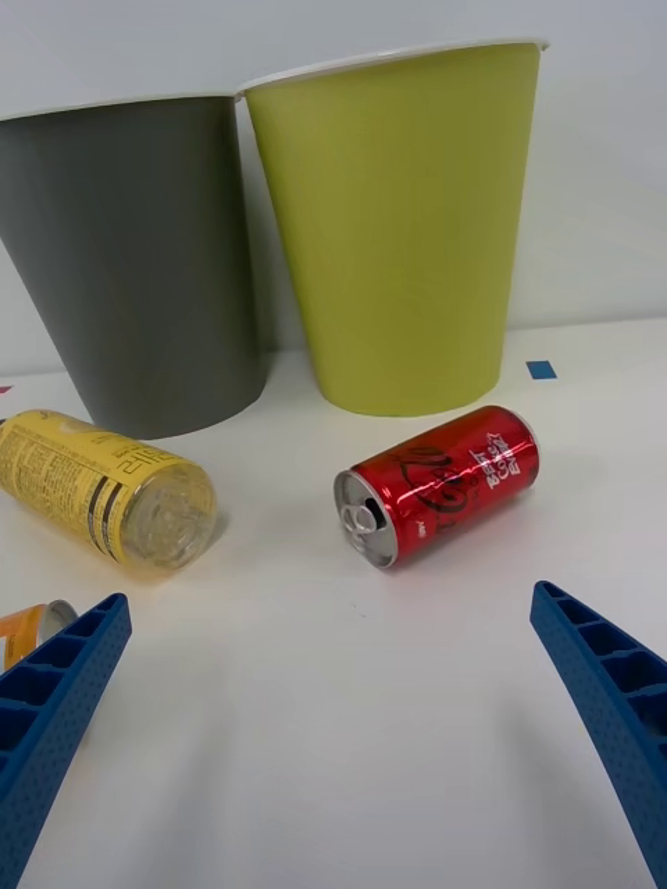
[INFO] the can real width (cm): 5
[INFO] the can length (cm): 11
